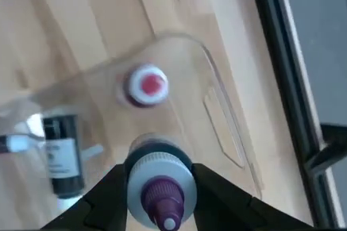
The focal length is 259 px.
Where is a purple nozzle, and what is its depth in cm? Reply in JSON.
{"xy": [158, 191], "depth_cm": 8.7}
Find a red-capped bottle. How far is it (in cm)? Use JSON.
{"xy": [147, 84], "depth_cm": 19.0}
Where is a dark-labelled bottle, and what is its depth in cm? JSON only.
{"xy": [63, 165], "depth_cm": 24.6}
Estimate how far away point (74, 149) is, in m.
0.250
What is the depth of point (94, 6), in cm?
27.3
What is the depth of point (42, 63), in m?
0.270
